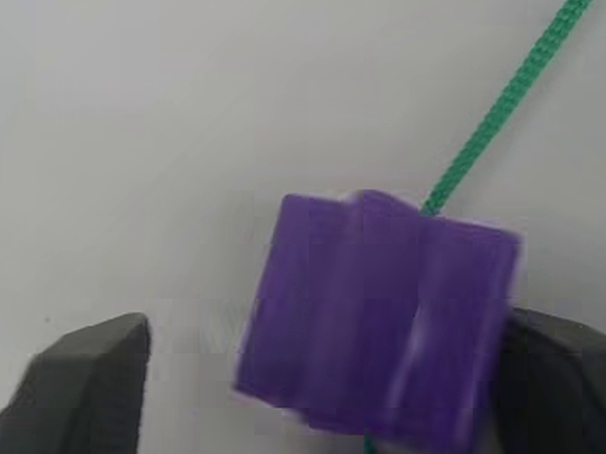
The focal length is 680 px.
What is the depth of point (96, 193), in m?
0.124
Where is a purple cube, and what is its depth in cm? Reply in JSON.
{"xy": [381, 309], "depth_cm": 8.2}
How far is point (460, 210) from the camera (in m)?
0.097
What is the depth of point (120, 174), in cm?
12.2
